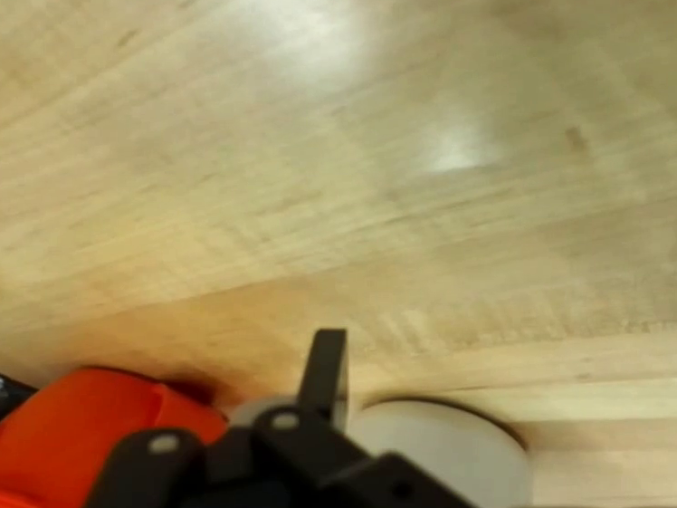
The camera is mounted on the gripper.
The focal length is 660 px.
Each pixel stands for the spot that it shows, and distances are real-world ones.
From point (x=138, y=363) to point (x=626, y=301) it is 23.1 cm.
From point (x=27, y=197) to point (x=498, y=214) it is 16.0 cm.
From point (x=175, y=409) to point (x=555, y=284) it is 17.9 cm.
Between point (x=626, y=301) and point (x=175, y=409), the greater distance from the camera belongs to point (x=175, y=409).
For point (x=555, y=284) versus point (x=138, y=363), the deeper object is point (x=138, y=363).
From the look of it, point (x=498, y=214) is 17.2 cm from the camera.
